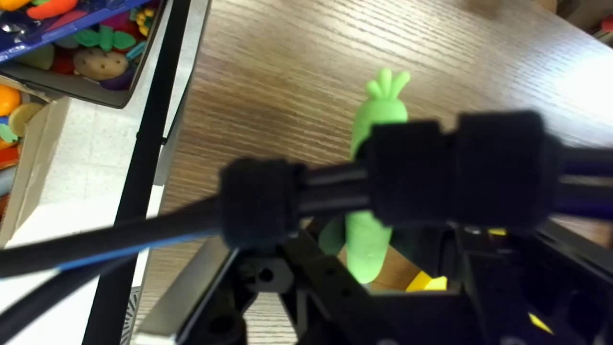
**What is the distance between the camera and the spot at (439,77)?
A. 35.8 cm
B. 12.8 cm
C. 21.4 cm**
C

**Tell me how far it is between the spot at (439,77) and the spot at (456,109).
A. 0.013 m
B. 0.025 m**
B

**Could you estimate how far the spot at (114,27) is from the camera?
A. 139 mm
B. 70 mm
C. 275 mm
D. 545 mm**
D

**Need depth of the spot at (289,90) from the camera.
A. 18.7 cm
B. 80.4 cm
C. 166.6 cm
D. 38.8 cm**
A

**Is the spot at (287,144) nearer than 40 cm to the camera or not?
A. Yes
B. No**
A

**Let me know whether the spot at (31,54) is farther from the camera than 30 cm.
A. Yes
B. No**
A

